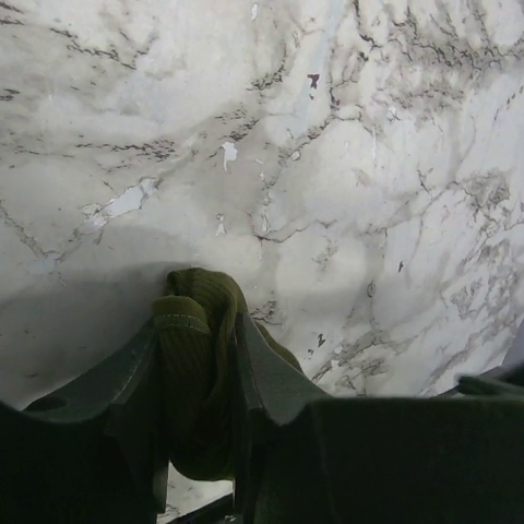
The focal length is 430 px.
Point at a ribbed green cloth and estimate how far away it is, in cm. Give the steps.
Location: (201, 305)
Endpoints: (200, 269), (200, 479)
Apparent size = 479 - 269 = 210 px
Physical size ≈ 6.7 cm
Depth = focal length · physical size / apparent size = 430 · 6.7 / 210 = 13.7 cm
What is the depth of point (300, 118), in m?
0.164
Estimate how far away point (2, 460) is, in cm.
3.3
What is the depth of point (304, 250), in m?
0.197
